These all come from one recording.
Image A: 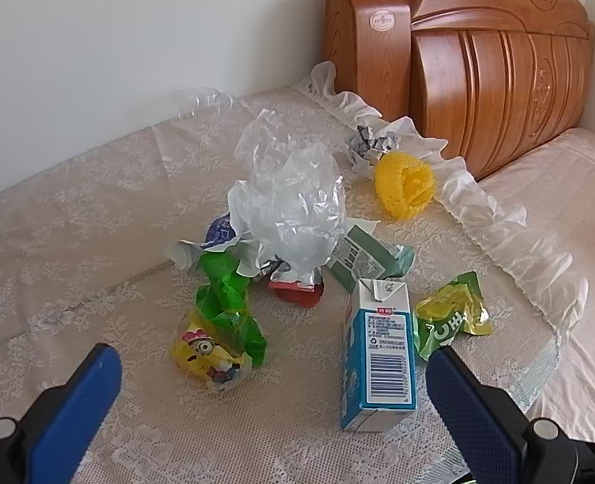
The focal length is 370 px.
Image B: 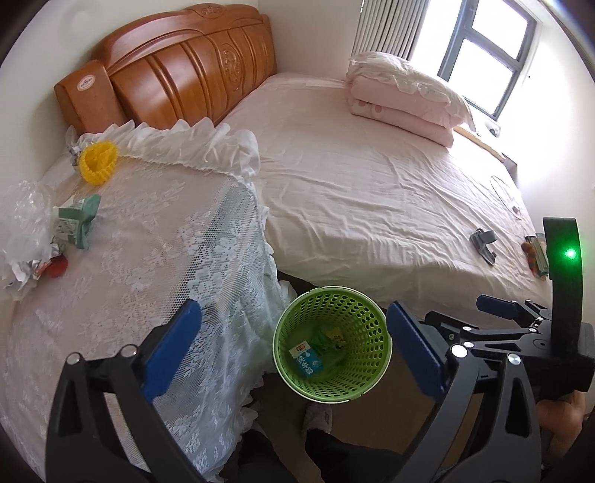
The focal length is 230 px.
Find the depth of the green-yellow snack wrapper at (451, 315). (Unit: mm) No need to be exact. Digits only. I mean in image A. 307
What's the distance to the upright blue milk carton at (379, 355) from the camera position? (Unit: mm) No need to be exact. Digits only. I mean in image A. 246
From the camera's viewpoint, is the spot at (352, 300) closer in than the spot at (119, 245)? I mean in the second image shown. No
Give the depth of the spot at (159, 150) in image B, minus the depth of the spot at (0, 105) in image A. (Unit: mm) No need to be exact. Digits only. -87
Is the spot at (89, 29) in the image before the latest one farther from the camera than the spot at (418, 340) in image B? Yes
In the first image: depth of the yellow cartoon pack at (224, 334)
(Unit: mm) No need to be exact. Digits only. 287
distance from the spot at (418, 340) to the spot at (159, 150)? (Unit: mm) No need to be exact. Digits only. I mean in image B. 395
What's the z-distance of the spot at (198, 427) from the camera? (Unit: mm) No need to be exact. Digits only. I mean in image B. 224
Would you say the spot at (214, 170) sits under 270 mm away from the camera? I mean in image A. No
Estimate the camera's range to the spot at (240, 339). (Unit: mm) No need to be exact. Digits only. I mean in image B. 368
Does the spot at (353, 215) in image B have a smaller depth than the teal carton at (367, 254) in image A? No
